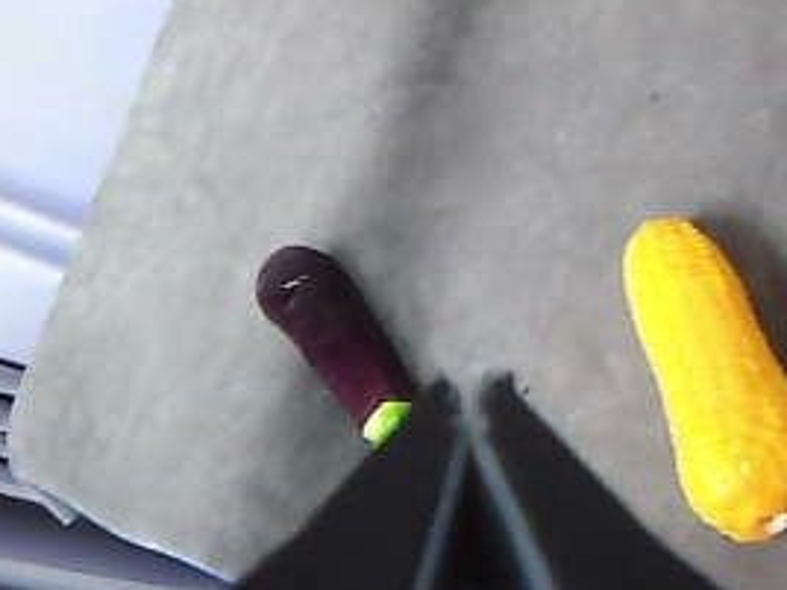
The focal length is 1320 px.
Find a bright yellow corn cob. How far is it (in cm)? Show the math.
Pixel: (747, 462)
Edges: (663, 391), (776, 359)
Span in pixels = √((776 - 663)² + (391 - 359)²) = 117 px
True span ≈ 4.0 cm
Depth = focal length × true span / span in pixels = 1320 × 4.0 / 117 = 45.1 cm
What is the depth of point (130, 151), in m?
0.977
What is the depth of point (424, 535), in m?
0.095
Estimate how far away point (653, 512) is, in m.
0.491
